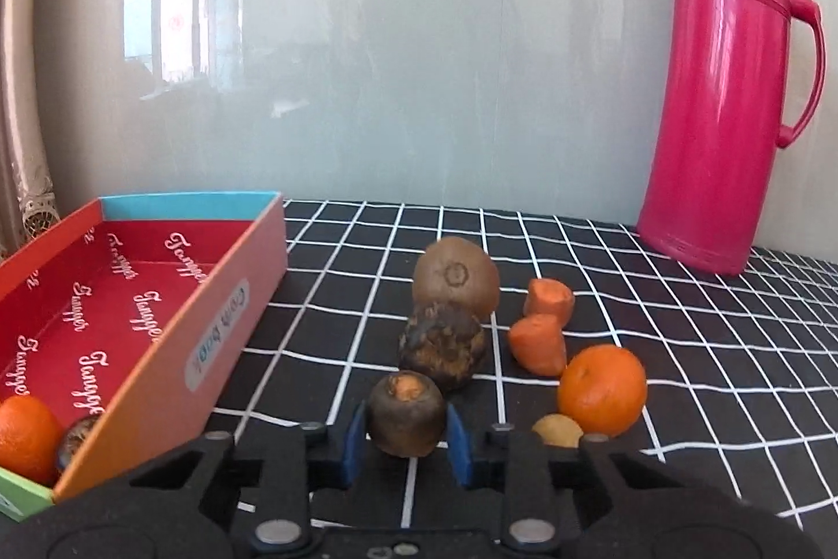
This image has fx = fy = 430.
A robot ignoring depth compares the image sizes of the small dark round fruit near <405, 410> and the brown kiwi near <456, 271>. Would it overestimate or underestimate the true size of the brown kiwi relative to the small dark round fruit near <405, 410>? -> Underestimate.
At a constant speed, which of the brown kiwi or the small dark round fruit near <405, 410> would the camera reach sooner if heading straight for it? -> The small dark round fruit.
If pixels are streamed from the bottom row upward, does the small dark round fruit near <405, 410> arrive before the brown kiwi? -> Yes.
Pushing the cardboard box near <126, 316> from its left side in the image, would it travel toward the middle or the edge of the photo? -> The middle.
